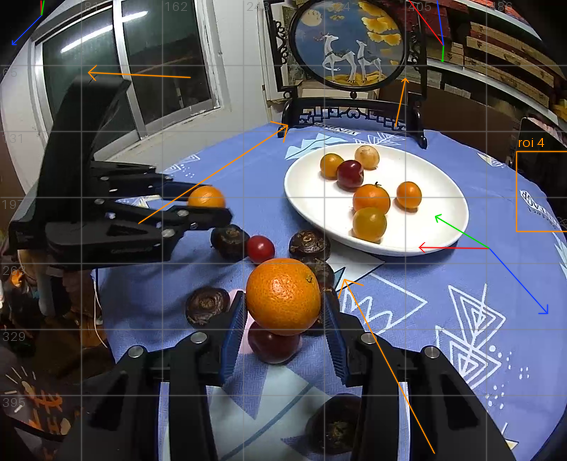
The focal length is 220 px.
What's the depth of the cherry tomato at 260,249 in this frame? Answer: 21.2cm
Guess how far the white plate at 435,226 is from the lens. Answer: 22.5cm
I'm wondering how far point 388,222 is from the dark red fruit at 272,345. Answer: 19.4cm
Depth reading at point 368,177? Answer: 31.5cm
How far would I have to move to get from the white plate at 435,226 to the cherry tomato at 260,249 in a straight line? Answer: 21.3cm
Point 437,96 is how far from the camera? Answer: 74.7cm
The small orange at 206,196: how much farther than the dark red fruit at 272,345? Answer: 3.4cm
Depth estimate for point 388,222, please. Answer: 24.1cm
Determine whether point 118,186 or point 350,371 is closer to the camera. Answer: Point 350,371
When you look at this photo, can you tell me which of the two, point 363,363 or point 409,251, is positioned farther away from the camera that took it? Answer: Point 409,251
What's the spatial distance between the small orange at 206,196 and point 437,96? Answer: 127.5cm
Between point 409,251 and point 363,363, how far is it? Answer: 14.0cm
